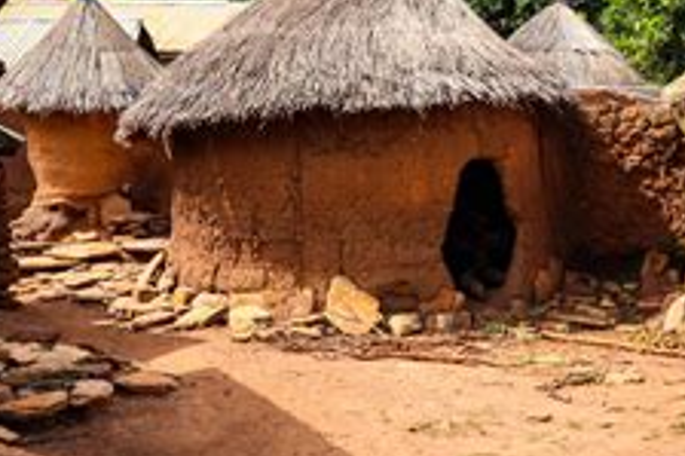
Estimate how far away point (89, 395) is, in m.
7.406
